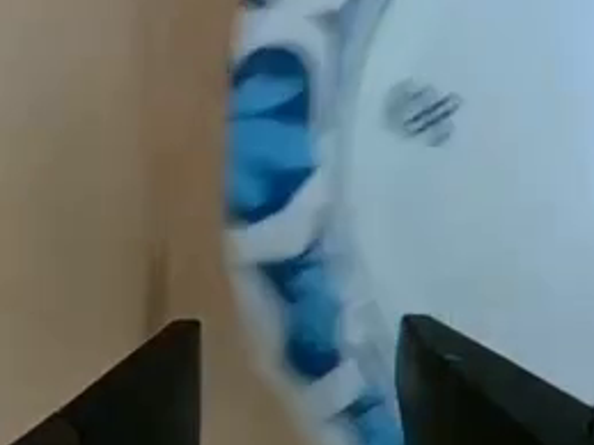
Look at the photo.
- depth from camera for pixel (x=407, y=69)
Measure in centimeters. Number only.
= 15.5
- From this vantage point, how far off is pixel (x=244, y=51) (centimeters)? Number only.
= 10.6
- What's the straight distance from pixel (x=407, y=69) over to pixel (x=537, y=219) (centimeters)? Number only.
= 4.6
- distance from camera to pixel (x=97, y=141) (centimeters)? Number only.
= 14.6
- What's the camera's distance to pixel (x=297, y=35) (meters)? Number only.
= 0.110
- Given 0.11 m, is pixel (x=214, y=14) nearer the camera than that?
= No
